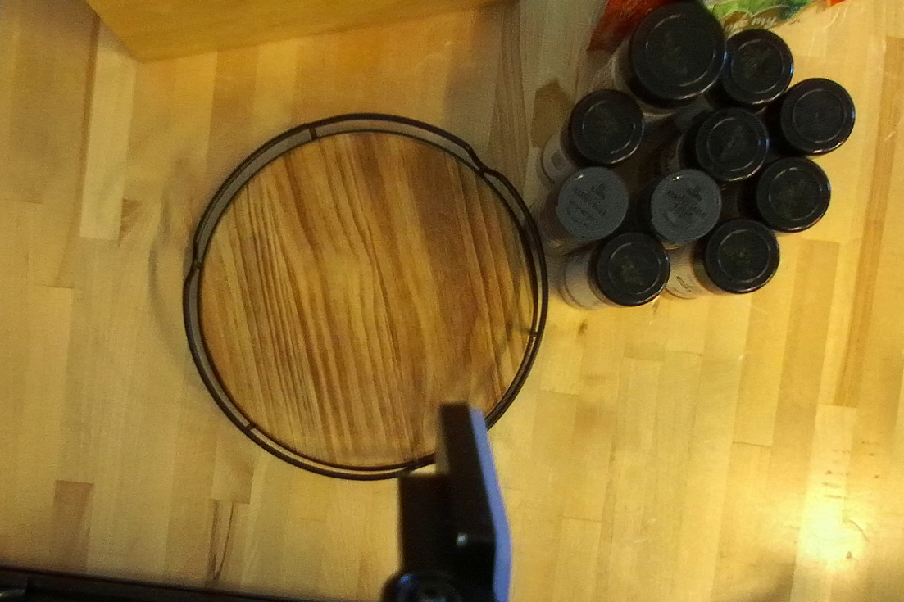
Taking x to grow rightward, would the offset dx = x_centre - x_object for the black-lidded spice jar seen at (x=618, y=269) be positive or negative? -> Negative
Does a leftward nudge carry the wooden box seen at (x=175, y=11) toward the centre or away from the centre of the image? -> Away from the centre
Would turning the camera right swing it away from or toward the black-lidded spice jar? -> Toward
